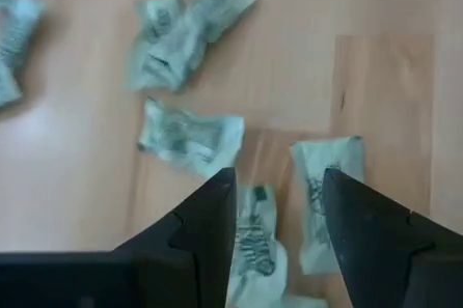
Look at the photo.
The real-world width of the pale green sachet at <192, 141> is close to 26 mm.
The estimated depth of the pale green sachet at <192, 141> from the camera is 167 mm.
